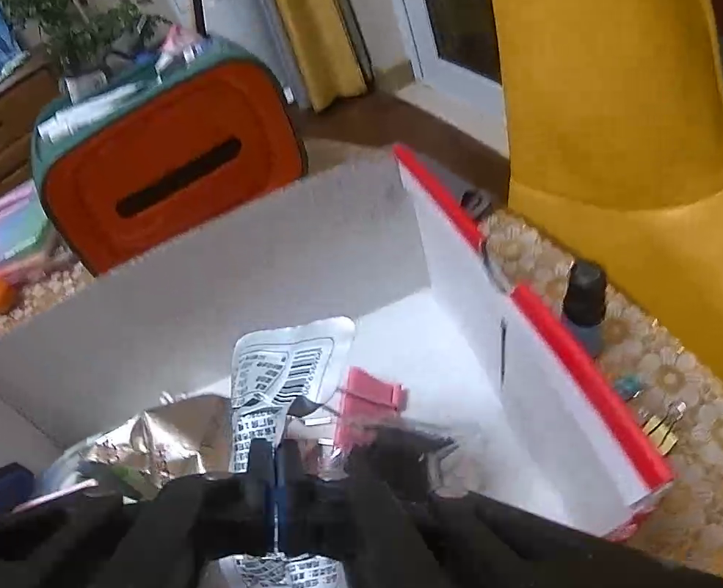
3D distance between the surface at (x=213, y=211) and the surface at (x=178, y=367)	129 millimeters
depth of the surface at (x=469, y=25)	1458 millimeters
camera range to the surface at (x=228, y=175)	385 millimeters
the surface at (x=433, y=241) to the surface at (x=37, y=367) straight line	237 millimeters
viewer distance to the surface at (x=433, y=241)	292 millimeters
